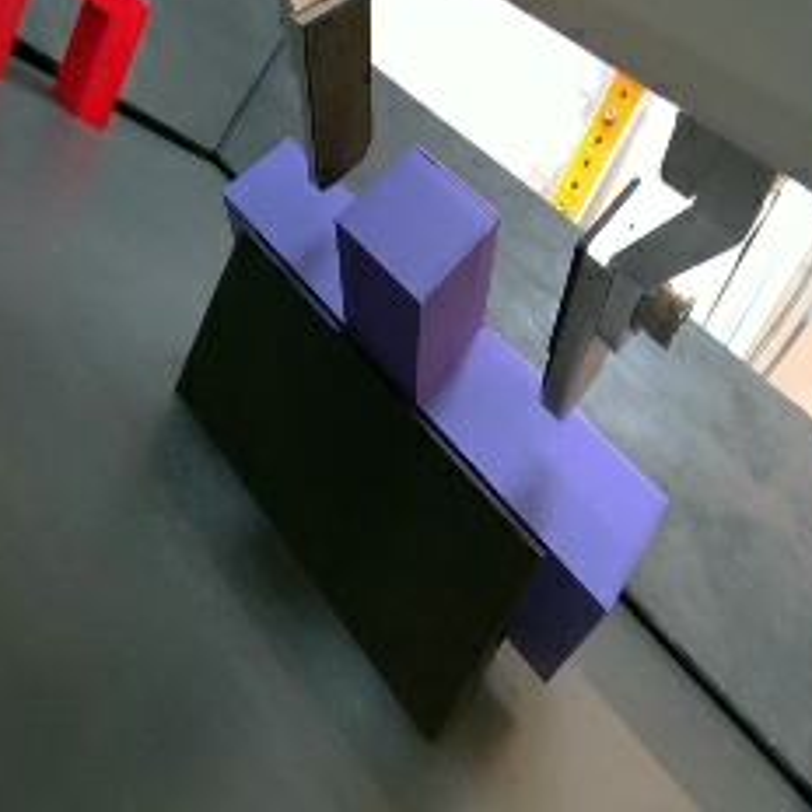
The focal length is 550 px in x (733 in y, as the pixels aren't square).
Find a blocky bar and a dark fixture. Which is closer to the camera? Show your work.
Blocky bar: at (418, 274), depth ≈ 13.0 cm
Dark fixture: at (323, 477), depth ≈ 16.1 cm
Depths: 13.0 < 16.1
Closer to the camera: blocky bar
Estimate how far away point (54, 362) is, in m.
0.156
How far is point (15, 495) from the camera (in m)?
0.116
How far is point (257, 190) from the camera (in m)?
0.189
